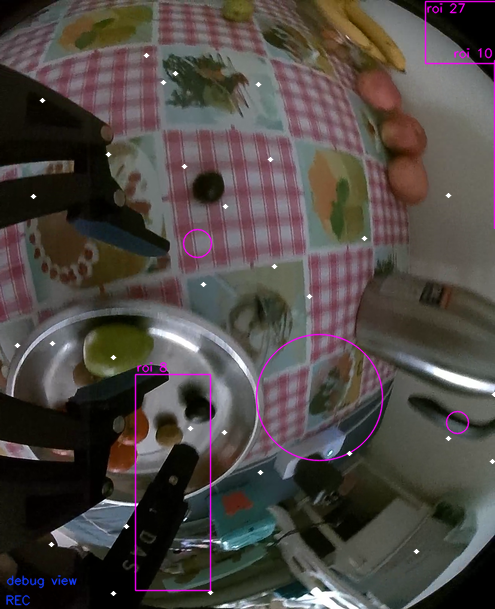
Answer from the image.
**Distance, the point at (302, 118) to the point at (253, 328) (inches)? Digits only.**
9.0

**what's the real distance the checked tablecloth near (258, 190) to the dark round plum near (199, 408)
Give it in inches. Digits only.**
7.8

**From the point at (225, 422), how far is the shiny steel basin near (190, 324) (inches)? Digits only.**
4.9

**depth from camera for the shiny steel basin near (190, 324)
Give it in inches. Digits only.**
6.2

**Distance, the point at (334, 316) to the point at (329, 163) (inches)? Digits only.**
6.9

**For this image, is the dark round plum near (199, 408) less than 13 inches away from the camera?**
Yep

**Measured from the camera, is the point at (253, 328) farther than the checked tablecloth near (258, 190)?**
Yep

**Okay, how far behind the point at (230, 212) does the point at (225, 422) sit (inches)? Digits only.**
1.5

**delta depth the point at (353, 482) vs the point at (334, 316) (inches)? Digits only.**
6.5

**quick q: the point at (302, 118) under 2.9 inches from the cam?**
Nope

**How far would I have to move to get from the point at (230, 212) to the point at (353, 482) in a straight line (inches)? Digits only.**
26.4

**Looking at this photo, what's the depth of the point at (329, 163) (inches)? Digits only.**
7.9

